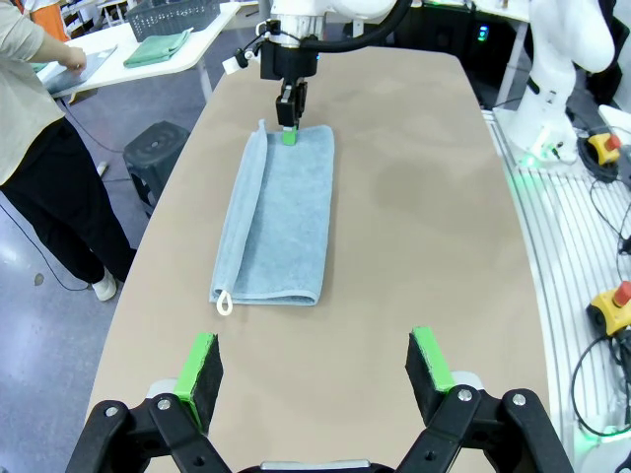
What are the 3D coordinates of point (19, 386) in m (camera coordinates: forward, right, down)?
(1.206, -1.437, 0.695)

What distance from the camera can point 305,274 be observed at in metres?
0.470

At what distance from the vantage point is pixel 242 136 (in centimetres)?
65.3

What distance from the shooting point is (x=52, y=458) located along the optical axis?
103.5 centimetres

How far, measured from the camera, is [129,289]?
0.480m

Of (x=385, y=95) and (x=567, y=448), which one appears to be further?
(x=385, y=95)

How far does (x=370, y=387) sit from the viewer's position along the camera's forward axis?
0.390 m

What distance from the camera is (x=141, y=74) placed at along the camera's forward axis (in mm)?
884

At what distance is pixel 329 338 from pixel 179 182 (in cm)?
37.8

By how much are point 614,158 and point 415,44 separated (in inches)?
64.63

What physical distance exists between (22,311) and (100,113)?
169.3 cm

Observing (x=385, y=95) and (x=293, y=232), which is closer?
(x=293, y=232)

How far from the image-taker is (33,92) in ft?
2.152

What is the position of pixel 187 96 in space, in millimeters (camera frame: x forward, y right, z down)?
(2343, -920, -1076)

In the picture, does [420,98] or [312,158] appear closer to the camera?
[312,158]

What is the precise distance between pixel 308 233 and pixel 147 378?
0.977 ft

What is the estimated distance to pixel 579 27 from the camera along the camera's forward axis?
461 millimetres
